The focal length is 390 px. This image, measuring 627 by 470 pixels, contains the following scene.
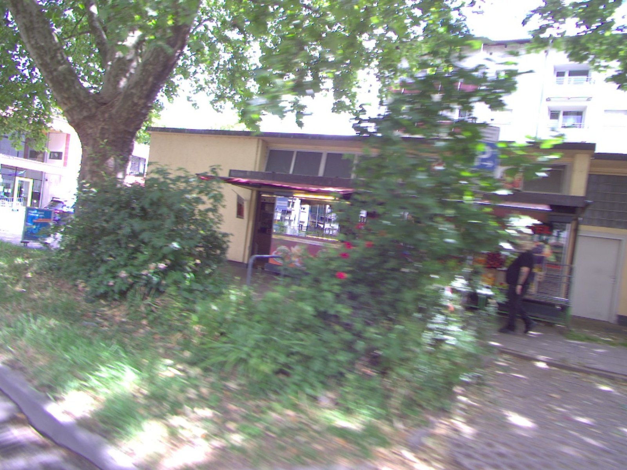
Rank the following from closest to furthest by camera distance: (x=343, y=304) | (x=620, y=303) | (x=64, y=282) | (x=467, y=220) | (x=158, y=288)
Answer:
(x=467, y=220), (x=343, y=304), (x=158, y=288), (x=64, y=282), (x=620, y=303)

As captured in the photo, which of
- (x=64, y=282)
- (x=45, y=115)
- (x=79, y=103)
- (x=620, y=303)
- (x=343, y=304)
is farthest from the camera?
(x=45, y=115)

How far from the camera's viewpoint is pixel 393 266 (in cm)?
401

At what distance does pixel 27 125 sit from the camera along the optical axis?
13414 millimetres

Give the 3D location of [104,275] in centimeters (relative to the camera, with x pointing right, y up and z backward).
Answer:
(-283, -53, -547)

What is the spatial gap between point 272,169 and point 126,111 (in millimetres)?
5613

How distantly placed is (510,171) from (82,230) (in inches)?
275

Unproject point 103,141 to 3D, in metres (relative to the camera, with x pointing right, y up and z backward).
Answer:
(-3.79, 1.62, -7.34)

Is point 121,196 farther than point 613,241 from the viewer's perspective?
No

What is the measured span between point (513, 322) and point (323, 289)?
446 centimetres

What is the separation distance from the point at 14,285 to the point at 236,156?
7.94 m

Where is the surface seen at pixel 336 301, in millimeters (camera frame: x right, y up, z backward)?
(247, -682, -4102)

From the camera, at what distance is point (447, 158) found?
4427 millimetres

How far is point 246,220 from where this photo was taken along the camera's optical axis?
495 inches

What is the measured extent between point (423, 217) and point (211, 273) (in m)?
4.24

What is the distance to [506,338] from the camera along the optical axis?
21.0 feet

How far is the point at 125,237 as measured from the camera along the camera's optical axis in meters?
5.53

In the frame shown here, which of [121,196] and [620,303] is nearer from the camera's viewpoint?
[121,196]

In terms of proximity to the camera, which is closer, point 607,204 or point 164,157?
point 607,204

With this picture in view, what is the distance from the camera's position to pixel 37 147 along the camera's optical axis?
554 inches

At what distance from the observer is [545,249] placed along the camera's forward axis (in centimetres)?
806

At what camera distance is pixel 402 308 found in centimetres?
392

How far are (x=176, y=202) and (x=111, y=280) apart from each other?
5.51 feet
